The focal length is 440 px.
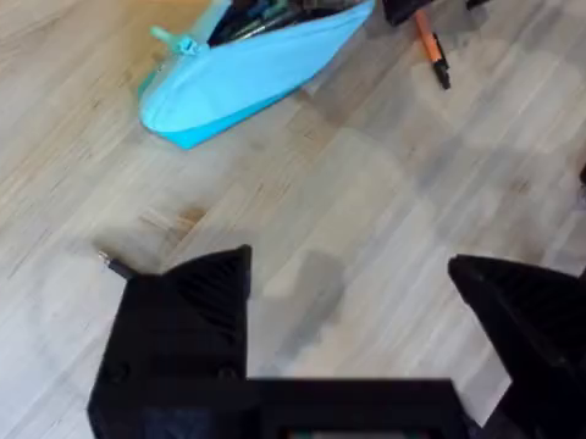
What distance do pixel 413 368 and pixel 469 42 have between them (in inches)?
14.49

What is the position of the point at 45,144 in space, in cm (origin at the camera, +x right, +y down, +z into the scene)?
(-22.7, -6.9, 39.1)

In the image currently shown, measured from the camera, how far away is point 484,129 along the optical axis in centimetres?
52.0

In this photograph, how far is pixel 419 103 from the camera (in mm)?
502

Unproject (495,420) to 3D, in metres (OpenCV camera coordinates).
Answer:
(0.208, 0.208, 0.479)

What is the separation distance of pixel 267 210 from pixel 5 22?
303mm

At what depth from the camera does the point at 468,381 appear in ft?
1.569

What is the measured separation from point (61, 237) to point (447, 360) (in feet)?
1.311

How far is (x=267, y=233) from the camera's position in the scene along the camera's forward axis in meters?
0.438

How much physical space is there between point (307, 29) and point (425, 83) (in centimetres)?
19.4

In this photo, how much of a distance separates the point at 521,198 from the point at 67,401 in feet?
1.671

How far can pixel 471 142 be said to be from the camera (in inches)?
20.23

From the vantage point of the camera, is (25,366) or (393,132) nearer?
(25,366)

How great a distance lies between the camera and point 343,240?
0.459 metres

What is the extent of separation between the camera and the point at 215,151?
433mm

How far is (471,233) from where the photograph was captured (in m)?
0.500

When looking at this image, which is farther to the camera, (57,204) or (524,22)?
(524,22)

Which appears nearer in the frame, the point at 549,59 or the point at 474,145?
the point at 474,145

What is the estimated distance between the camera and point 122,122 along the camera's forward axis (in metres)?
0.412

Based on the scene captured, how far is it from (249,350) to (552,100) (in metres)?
0.451

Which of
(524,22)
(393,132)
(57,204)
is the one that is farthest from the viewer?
(524,22)

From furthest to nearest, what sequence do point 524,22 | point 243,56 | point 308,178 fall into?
point 524,22, point 308,178, point 243,56

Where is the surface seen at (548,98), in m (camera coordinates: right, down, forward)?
(0.296, -0.141, 0.550)
